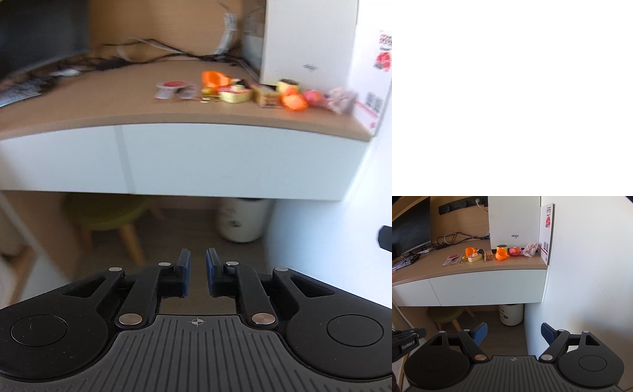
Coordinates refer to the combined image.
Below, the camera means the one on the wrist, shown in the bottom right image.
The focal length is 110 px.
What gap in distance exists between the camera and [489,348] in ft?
3.293

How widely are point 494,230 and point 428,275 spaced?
1.058 feet

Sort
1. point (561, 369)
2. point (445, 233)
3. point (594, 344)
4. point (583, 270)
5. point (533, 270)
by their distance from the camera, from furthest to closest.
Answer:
point (445, 233)
point (533, 270)
point (583, 270)
point (594, 344)
point (561, 369)

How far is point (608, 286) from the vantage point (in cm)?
11.5

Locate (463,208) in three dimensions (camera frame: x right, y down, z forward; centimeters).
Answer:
(-35.9, -69.3, 58.9)

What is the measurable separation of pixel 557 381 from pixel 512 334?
43.04 inches

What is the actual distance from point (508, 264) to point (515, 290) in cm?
10.1

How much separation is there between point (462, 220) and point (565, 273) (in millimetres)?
851

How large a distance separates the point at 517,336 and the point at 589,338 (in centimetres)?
105.0

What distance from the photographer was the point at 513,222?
380 mm

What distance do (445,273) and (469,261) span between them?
10.5 centimetres

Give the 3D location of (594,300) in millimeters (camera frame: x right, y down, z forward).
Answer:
(133, -2, 150)

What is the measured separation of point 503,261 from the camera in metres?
0.386

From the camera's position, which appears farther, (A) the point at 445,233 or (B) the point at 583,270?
(A) the point at 445,233

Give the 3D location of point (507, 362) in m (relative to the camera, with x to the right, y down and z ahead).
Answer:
(-0.002, 0.032, 0.054)

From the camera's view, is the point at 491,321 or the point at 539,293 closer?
the point at 539,293

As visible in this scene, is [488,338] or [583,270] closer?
[583,270]

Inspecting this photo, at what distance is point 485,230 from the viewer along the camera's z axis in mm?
732

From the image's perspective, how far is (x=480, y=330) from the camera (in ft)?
0.358

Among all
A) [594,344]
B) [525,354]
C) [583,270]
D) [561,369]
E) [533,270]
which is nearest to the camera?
[561,369]

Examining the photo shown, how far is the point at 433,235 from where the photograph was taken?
672 mm

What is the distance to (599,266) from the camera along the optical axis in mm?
129

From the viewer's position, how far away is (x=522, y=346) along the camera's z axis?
100.3 cm
